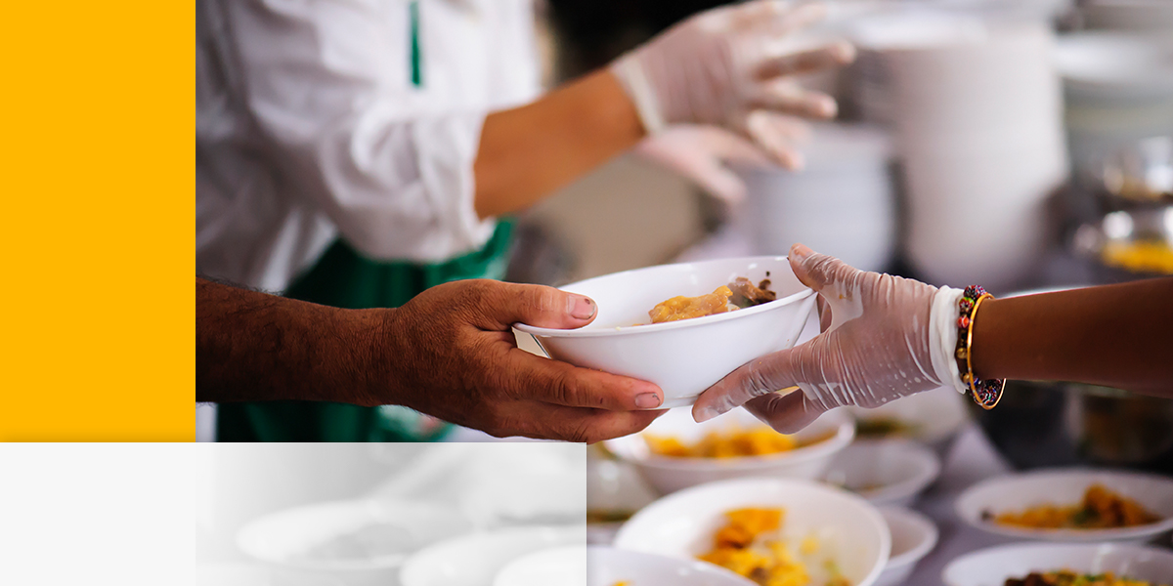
- I'd like to know the width of the latex glove at x=847, y=351.
a: 5 centimeters b: 2 centimeters c: 20 centimeters d: 10 centimeters
- d: 10 centimeters
- Let me know the depth of the latex glove at x=847, y=351.
a: 68 centimeters b: 34 centimeters c: 135 centimeters
- a: 68 centimeters
- Could you estimate how far the beaded bracelet at x=966, y=351 is from the camera?
a: 65 centimeters b: 100 centimeters
- a: 65 centimeters
- The beaded bracelet at x=966, y=351 and the white ceramic bowl at x=681, y=339: which is the larger item?
a: the beaded bracelet b: the white ceramic bowl
- b: the white ceramic bowl
- Say the depth of the white ceramic bowl at x=681, y=339.
a: 113 centimeters b: 66 centimeters
- b: 66 centimeters
